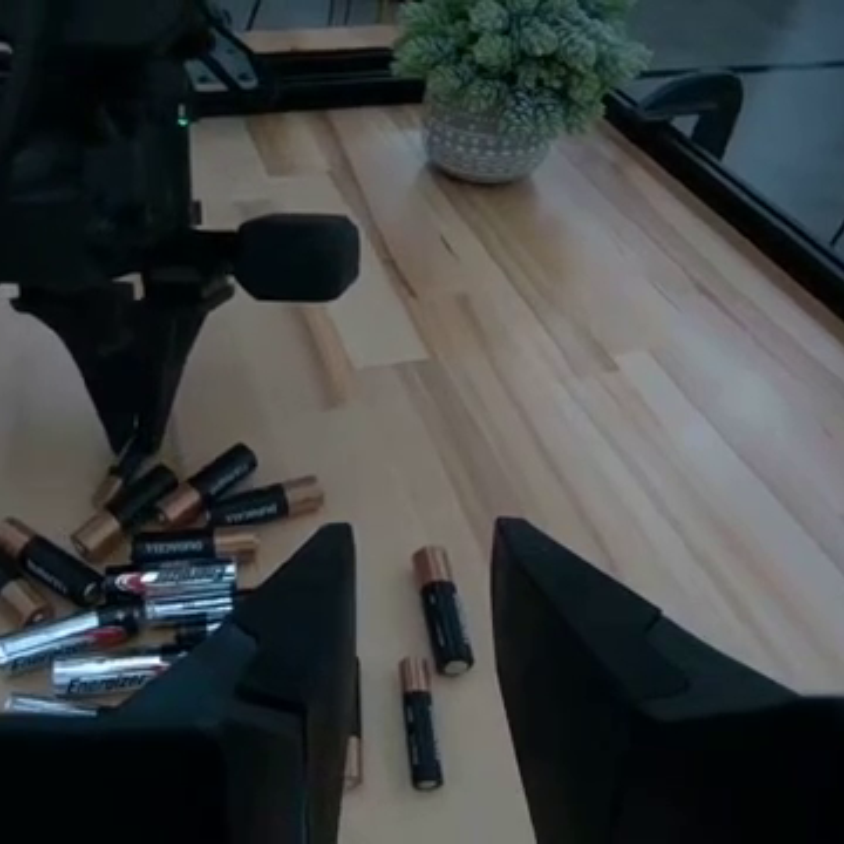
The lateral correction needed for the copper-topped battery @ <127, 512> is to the left.
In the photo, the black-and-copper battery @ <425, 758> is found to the right of the gripper.
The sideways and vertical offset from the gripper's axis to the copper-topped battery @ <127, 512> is 9.4 centimeters left and 8.5 centimeters down.
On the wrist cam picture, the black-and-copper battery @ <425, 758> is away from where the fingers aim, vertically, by 13.1 centimeters down.
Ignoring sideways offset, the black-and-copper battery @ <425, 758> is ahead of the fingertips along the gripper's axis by 9.7 centimeters.
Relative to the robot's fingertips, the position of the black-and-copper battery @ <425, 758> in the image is lower.
